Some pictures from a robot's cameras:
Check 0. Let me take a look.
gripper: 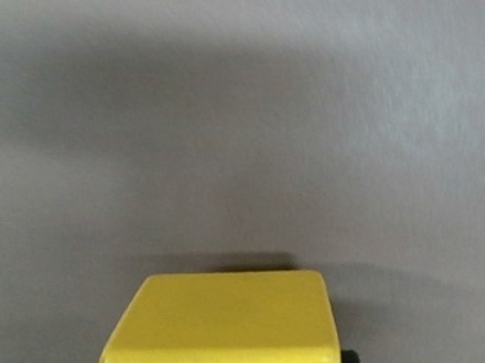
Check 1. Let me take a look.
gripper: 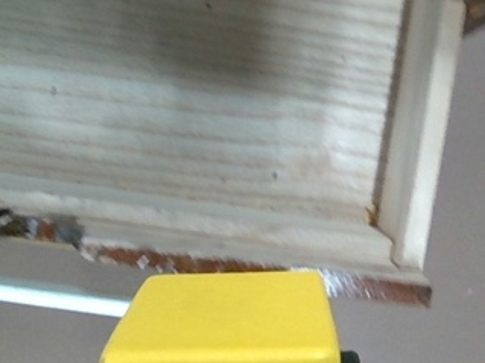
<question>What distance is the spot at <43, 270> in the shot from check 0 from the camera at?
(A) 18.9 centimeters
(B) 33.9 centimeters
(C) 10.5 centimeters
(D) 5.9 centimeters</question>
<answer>A</answer>
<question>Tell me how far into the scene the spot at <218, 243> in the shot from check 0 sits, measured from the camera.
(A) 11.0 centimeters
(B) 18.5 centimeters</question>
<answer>B</answer>
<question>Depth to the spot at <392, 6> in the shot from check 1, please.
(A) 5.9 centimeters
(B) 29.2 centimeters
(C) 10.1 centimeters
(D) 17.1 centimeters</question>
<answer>B</answer>
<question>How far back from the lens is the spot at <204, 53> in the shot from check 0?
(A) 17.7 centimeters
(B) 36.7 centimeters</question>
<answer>A</answer>
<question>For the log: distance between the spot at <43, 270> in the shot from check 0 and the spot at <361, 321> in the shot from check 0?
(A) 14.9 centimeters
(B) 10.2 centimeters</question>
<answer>B</answer>
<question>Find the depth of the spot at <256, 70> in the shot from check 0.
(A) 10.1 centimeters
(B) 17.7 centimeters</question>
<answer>B</answer>
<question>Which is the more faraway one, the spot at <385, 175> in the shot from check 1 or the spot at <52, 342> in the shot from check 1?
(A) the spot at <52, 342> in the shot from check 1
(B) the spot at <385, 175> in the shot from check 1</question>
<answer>A</answer>
